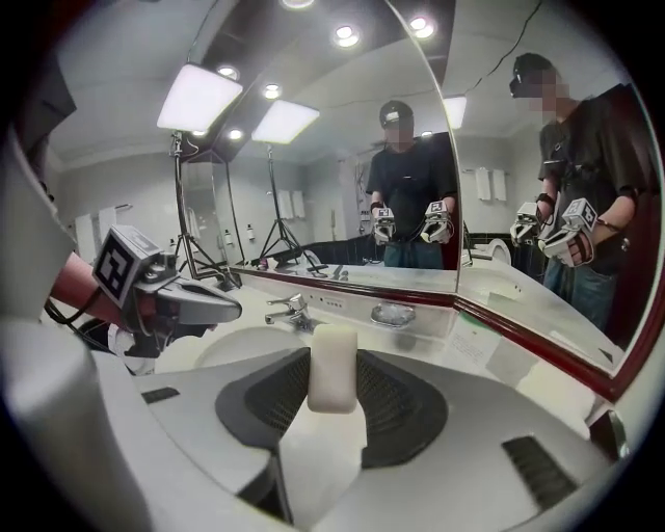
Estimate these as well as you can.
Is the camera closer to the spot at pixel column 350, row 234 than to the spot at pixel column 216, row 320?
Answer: no
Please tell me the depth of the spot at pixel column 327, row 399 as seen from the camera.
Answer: ~0.09 m
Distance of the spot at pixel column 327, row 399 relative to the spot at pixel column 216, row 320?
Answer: ~0.16 m
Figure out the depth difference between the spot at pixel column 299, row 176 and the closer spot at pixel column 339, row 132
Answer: ~0.49 m
